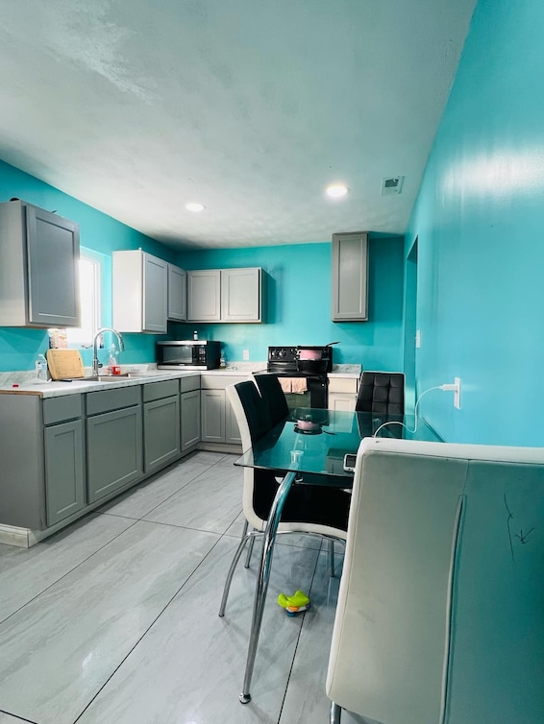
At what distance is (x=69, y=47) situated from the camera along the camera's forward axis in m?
1.51

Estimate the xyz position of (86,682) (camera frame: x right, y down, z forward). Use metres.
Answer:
(-0.65, 1.12, 1.18)

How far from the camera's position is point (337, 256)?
3899 millimetres

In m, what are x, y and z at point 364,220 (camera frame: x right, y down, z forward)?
(0.94, -1.44, 3.49)

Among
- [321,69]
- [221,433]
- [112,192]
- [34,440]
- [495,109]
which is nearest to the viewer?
[495,109]

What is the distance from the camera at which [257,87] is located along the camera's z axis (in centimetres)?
173

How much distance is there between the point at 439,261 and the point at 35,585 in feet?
8.61

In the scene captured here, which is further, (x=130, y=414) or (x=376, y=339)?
(x=376, y=339)

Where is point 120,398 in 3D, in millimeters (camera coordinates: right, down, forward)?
(-1182, 282, 2664)

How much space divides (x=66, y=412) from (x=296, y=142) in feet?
7.40

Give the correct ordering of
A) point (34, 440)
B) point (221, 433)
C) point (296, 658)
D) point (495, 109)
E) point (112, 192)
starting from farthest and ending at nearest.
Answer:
1. point (221, 433)
2. point (112, 192)
3. point (34, 440)
4. point (296, 658)
5. point (495, 109)

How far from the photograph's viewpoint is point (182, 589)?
5.39 feet

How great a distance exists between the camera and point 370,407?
2.61 meters

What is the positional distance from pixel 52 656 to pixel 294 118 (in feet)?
9.06

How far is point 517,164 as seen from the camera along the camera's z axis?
34.9 inches

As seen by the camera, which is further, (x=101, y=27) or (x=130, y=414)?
(x=130, y=414)

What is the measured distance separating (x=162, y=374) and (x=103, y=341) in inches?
25.9

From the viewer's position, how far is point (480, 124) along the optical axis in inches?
47.1

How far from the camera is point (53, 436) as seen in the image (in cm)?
208

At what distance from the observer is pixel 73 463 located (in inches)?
87.9

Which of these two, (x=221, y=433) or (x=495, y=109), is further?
(x=221, y=433)

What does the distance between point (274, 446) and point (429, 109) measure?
1.96 meters

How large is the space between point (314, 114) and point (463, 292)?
1337mm
